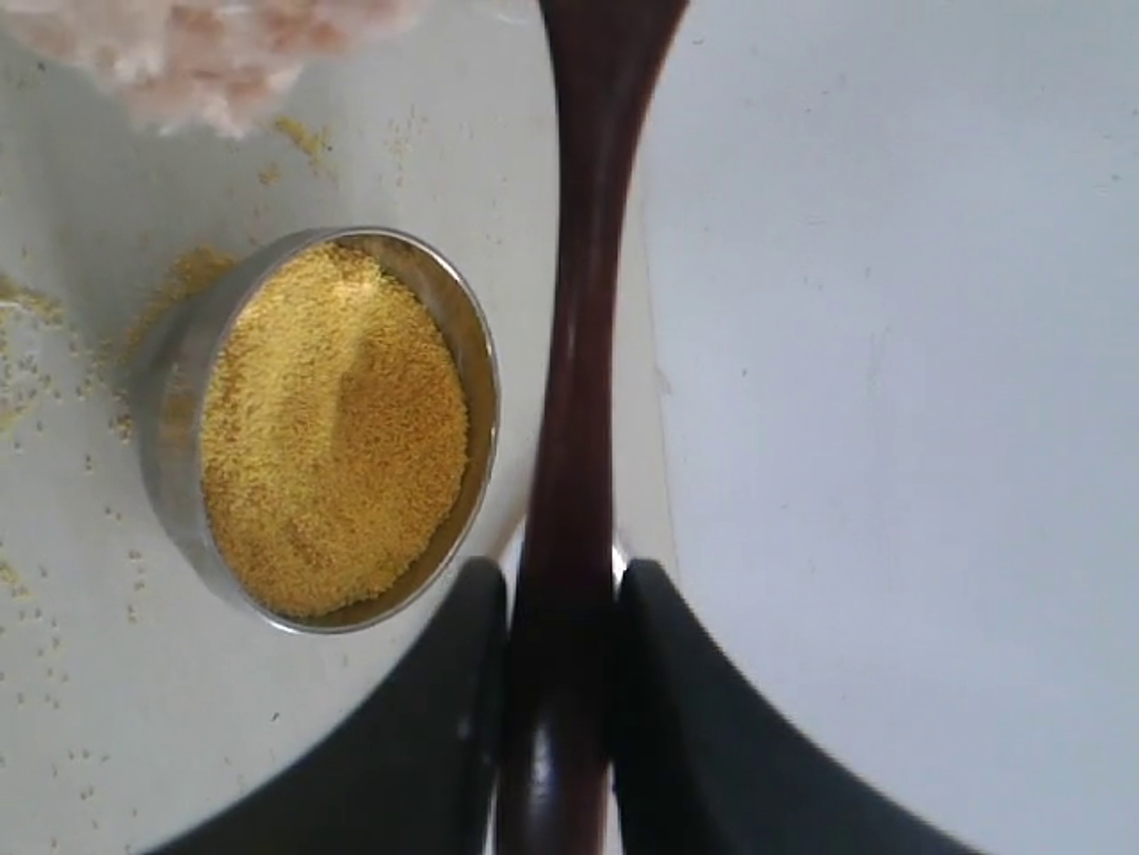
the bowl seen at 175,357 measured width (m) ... 0.140
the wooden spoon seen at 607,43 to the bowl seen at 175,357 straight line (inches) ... 7.8
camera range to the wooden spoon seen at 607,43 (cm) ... 11.2
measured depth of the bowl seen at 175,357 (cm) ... 26.5
